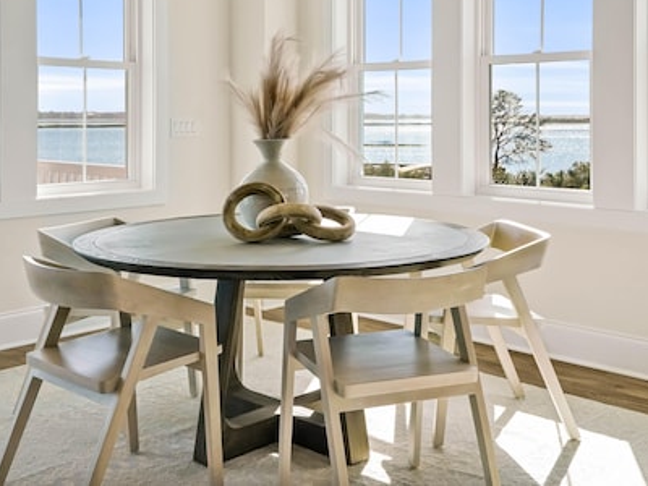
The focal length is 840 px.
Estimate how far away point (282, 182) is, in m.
3.203
